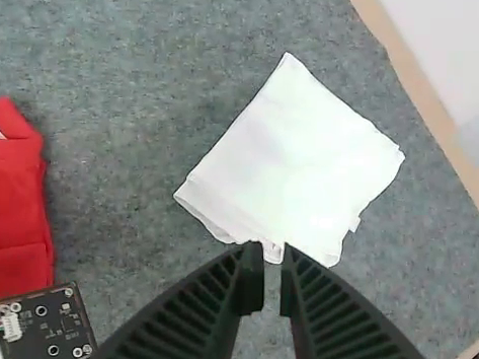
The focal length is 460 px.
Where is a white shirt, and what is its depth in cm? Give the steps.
Location: (295, 165)
Opposite edges: (229, 127), (356, 228)
Span in the image = √((356 − 229)² + (228 − 127)²) = 162 px
Physical span ≈ 14.1 cm
Distance from the camera = focal length × physical span / span in the image = 460 × 14.1 / 162 = 40.0 cm
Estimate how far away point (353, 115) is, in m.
0.437
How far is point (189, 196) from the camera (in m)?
0.358
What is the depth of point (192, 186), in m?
0.360
